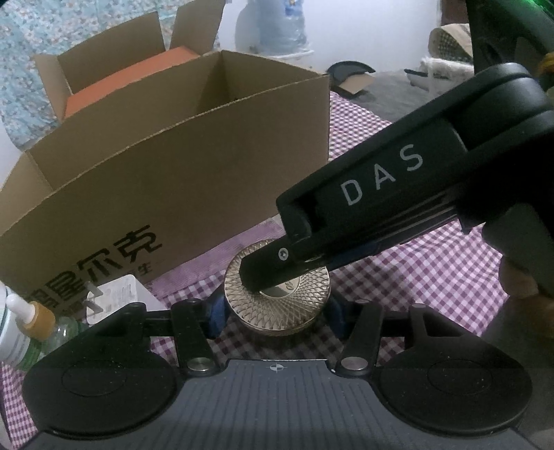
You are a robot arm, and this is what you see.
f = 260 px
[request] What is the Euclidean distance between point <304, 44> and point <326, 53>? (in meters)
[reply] About 0.446 m apart.
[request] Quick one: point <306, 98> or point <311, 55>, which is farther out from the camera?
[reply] It's point <311, 55>.
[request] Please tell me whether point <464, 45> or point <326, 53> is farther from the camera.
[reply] My answer is point <326, 53>.
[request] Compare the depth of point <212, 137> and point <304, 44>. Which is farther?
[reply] Point <304, 44> is the farther one.
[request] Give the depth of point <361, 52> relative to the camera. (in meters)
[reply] I'd say 1.570 m.
